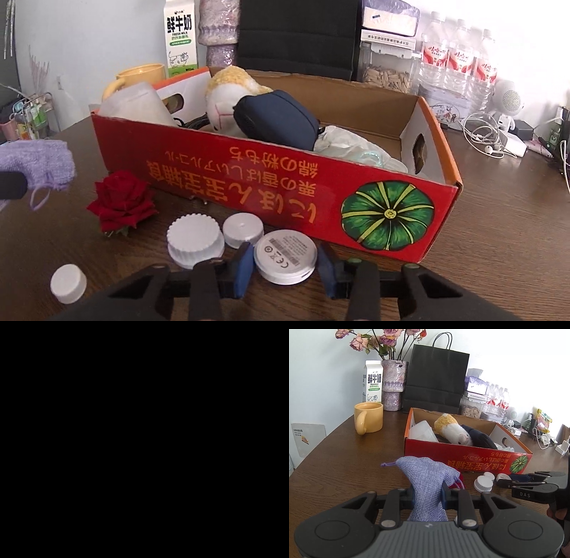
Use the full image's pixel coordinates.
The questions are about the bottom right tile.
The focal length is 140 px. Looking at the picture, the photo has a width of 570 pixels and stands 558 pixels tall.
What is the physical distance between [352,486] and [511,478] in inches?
13.40

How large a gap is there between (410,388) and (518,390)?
650mm

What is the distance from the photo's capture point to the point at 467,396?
1.830 feet

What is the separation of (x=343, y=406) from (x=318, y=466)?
0.593 m

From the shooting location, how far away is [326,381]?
597mm

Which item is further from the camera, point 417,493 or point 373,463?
point 373,463

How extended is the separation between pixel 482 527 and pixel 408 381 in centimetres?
60.6

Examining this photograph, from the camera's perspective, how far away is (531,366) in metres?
0.596

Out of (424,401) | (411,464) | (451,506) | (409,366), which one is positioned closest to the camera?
(451,506)

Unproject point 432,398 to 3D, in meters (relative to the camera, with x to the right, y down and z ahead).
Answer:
(0.013, -0.203, 0.598)

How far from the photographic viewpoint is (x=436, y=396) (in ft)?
1.950

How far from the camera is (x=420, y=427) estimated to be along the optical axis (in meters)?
0.273

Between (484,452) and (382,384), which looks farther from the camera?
(382,384)

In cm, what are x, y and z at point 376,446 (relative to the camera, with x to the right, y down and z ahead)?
(-13.6, 0.8, 33.9)

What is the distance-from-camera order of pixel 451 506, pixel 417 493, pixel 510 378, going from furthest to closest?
1. pixel 510 378
2. pixel 417 493
3. pixel 451 506

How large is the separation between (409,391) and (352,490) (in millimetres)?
492

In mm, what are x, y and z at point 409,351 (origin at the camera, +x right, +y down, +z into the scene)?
(-98, -451, 563)

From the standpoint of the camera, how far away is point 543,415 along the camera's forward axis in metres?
0.726

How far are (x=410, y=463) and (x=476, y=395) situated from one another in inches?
20.64

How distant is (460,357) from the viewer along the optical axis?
510mm

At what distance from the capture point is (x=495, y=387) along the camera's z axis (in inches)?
25.99

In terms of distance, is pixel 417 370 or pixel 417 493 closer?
pixel 417 493

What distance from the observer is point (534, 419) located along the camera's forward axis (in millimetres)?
715
